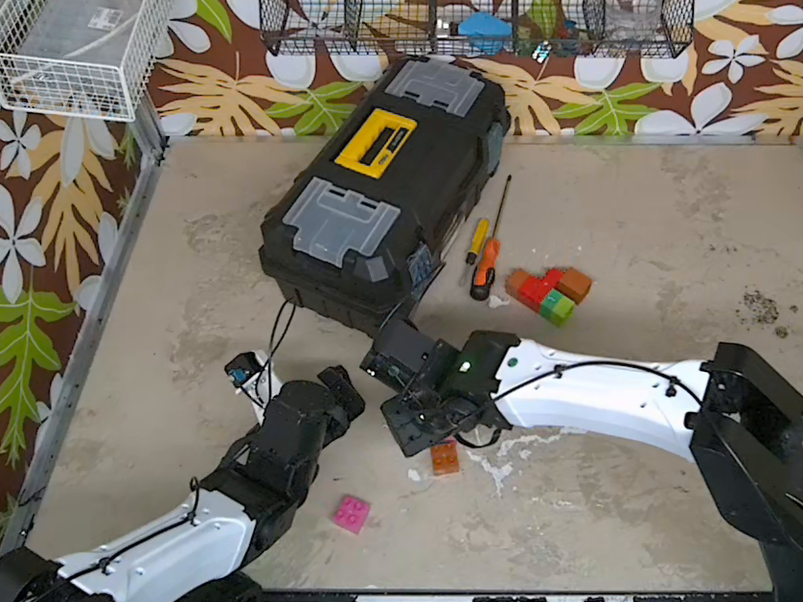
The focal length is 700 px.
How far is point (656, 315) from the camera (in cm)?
101.8
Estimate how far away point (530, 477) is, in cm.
86.9
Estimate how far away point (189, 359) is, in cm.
96.8
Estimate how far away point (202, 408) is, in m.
0.928
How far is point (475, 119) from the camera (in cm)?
103.0
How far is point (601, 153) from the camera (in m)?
1.217
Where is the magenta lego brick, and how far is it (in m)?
(351, 513), 0.825 m
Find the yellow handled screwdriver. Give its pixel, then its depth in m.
(481, 232), 1.092 m
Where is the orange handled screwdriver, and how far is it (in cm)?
(488, 259), 105.6 cm
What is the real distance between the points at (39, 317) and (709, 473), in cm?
85.6
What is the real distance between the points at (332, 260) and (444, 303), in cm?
21.8
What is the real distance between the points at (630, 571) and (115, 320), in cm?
76.5
